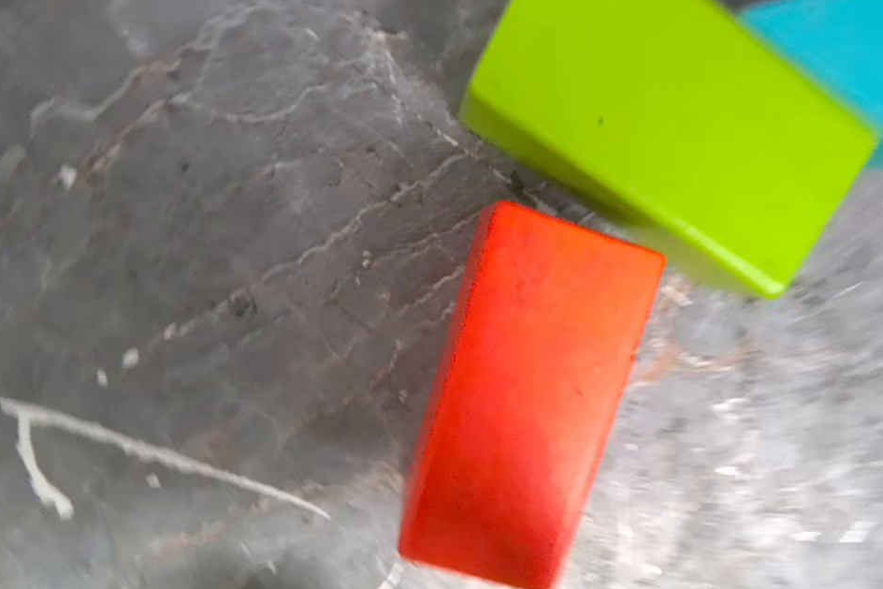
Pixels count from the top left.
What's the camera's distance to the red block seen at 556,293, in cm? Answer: It's 9.9 centimeters away.
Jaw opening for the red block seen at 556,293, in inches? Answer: I'd say 1.2 inches.
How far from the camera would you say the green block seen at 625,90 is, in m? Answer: Roughly 0.093 meters from the viewpoint.
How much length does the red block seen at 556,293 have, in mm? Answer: Around 57 millimeters long.
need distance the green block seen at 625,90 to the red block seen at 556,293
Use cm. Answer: Approximately 2.9 centimeters.
